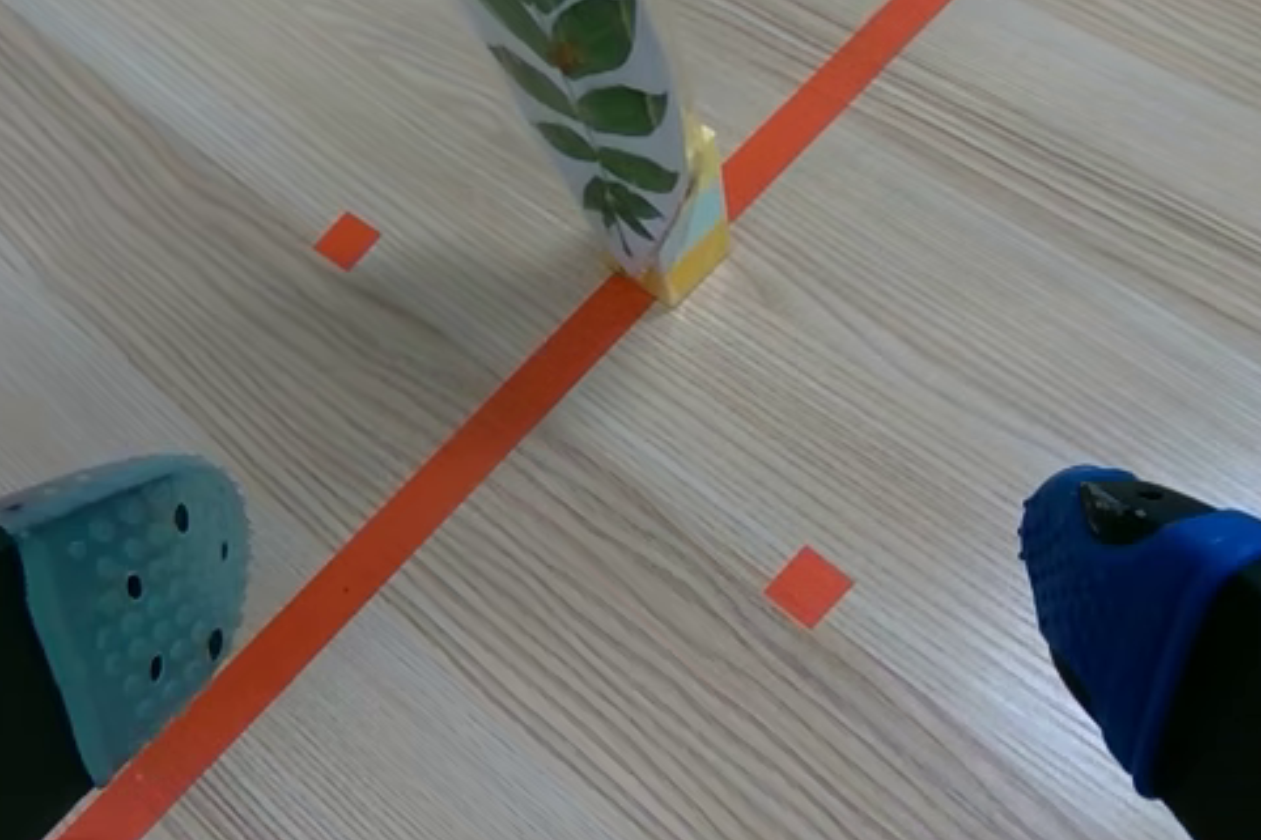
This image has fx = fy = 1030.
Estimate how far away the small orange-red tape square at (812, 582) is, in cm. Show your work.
Real span ~ 2.0 cm
Edge pixels: (787, 611), (829, 564)
Span in the image = sqrt((829 - 787)**2 + (611 - 564)**2) = 63 px
Depth = focal length * real span / span in the image = 1030 * 2.0 / 63 = 32.7 cm
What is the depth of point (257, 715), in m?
0.31
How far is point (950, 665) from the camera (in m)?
0.30
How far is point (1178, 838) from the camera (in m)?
0.28
